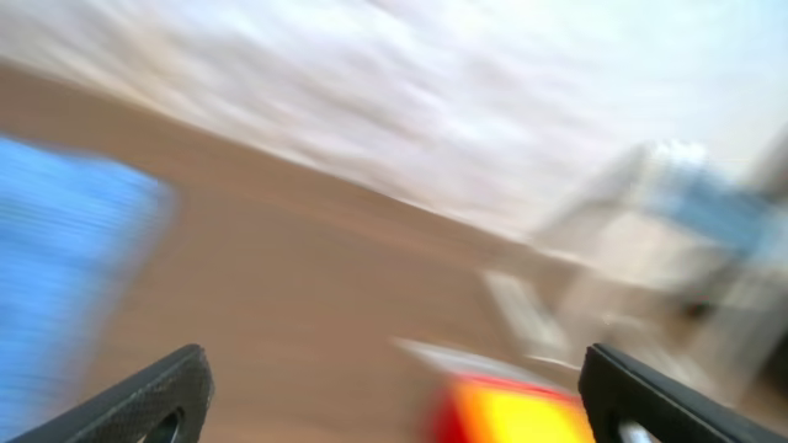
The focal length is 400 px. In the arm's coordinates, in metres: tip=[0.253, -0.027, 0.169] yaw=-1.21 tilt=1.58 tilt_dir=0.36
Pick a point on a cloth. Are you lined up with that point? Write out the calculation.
Cloth: pixel (62, 271)
Where the gripper would land, going straight down: below the picture
Offset right in the picture ≈ -0.186 m
Offset up in the picture ≈ 0.150 m
Picture right, in the arm's axes = (cos(yaw), sin(yaw)) = (cos(-1.21), sin(-1.21)) = (0.353, -0.936)
Picture up, in the arm's axes = (-sin(yaw), cos(yaw)) = (0.936, 0.353)
Move = offset right × picture right + offset up × picture up = -0.186 × (0.353, -0.936) + 0.150 × (0.936, 0.353) = (0.075, 0.227) m
Target = tip + move = (0.253, -0.027) + (0.075, 0.227) = (0.328, 0.200) m
Distance to move = √(0.075² + 0.227²) = 0.239 m
Lined up (within 0.02 m)? 0.239 ≥ 0.02, so no
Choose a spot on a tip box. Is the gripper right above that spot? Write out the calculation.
Tip box: pixel (517, 412)
Where the gripper would land, going straight down: below the picture
Offset right in the picture ≈ 0.150 m
Offset up in the picture ≈ 0.131 m
Picture right, in the arm's axes = (cos(yaw), sin(yaw)) = (cos(-1.21), sin(-1.21)) = (0.353, -0.936)
Picture up, in the arm's axes = (-sin(yaw), cos(yaw)) = (0.936, 0.353)
Move = offset right × picture right + offset up × picture up = 0.150 × (0.353, -0.936) + 0.131 × (0.936, 0.353) = (0.176, -0.094) m
Target = tip + move = (0.253, -0.027) + (0.176, -0.094) = (0.429, -0.121) m
Distance to move = √(0.176² + (-0.094)²) = 0.200 m
Lined up (within 0.02 m)? 0.200 ≥ 0.02, so no
